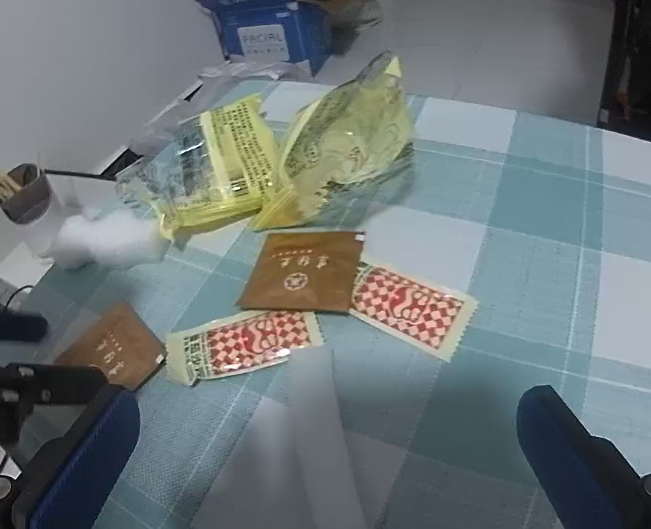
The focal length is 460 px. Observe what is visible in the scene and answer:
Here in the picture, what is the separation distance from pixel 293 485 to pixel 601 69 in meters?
1.44

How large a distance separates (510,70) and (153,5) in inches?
38.86

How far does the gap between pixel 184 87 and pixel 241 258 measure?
107.2 cm

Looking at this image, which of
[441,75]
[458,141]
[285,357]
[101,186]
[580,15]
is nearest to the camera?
[285,357]

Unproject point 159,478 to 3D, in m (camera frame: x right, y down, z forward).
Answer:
(-0.075, 0.097, 0.181)

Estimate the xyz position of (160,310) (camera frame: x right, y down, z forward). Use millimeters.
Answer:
(-92, 26, 245)

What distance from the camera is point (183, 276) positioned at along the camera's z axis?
25.9 cm

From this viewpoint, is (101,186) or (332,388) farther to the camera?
(101,186)

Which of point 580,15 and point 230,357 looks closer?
point 230,357

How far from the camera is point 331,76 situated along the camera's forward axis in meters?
1.24

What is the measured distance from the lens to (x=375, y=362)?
0.20m

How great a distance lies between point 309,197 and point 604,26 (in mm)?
1761

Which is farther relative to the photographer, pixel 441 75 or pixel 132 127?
pixel 441 75

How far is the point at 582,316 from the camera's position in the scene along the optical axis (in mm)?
194

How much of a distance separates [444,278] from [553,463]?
147 mm

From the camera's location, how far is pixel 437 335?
0.670 feet

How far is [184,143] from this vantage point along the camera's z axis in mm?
342

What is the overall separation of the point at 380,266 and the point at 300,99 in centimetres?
19.7

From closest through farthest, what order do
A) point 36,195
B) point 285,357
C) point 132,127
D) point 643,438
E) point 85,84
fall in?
point 643,438 < point 285,357 < point 36,195 < point 85,84 < point 132,127

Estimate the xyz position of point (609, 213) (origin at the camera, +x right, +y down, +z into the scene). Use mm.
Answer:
(165, -29, 229)

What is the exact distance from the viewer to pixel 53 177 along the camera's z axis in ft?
2.69

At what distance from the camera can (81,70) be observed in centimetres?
84.8

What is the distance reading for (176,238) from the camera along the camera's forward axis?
28.0 cm
